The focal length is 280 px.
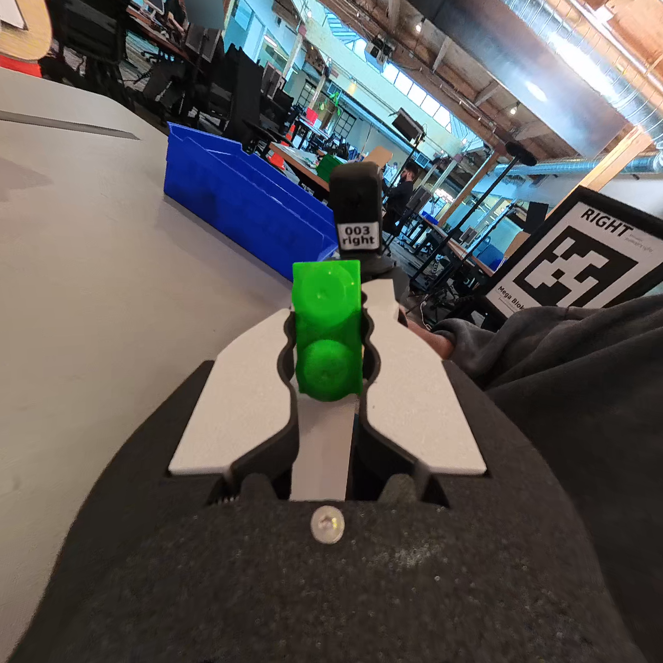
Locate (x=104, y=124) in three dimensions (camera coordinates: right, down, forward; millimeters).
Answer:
(-434, -396, 532)

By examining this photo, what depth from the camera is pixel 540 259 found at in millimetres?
635

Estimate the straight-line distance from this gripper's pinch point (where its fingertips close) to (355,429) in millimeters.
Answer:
223

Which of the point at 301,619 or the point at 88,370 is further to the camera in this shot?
the point at 88,370

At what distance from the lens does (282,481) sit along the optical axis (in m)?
0.22

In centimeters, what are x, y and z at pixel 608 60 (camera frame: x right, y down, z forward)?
(249.6, -244.0, 250.8)

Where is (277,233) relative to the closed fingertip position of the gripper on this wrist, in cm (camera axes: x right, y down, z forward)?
(-8.5, -14.7, 30.1)

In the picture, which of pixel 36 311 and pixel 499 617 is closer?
pixel 499 617

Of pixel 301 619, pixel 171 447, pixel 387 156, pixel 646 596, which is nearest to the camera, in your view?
pixel 301 619

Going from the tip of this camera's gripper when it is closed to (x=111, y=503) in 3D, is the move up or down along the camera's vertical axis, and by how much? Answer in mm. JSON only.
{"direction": "down", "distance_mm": 44}

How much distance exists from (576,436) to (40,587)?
40.0 cm

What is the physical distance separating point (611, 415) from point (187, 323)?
42.3 cm

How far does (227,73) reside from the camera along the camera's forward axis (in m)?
2.79

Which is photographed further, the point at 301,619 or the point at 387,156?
the point at 387,156

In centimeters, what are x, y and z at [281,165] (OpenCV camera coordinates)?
(-66.2, -221.7, 371.7)

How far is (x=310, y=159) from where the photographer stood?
6.765ft

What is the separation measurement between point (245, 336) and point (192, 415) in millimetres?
37

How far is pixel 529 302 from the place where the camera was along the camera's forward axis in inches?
25.46

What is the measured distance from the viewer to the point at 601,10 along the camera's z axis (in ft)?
8.46

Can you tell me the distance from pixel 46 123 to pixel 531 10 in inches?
155.63

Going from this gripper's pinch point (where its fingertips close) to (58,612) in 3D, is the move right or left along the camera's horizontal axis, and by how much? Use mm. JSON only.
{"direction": "left", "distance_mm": 41}

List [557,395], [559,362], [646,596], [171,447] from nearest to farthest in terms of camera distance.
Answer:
1. [171,447]
2. [646,596]
3. [557,395]
4. [559,362]

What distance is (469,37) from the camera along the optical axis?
3.04 m

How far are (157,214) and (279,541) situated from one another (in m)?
0.48

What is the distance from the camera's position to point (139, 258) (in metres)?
0.32

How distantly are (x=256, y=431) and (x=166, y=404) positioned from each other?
29 mm

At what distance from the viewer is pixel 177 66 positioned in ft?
9.13
